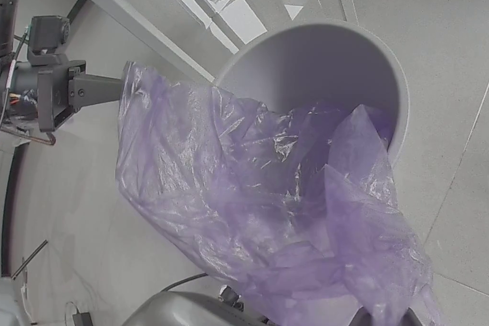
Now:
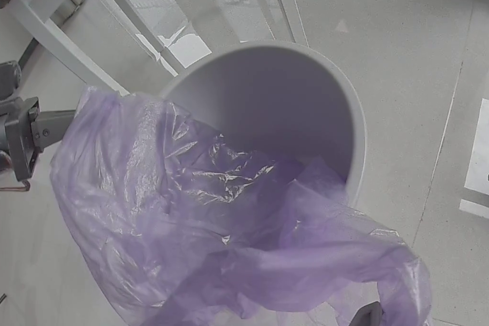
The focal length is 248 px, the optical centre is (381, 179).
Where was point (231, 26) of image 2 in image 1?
out of view
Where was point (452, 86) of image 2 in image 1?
out of view
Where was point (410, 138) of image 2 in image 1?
[447, 112]
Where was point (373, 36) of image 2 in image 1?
[419, 10]
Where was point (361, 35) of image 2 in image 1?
[407, 8]
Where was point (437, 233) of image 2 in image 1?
[462, 202]
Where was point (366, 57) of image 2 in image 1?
[410, 31]
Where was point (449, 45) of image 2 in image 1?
out of view
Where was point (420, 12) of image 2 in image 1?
out of view
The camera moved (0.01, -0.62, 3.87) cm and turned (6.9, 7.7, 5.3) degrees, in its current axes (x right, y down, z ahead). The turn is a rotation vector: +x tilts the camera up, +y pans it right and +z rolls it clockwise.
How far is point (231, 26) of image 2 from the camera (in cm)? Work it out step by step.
Same point in image 1: out of view, so can't triangulate
Depth by eye ~ 53.9 cm
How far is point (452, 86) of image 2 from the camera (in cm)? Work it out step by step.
Same point in image 1: out of view, so can't triangulate
Depth by eye ~ 47.5 cm
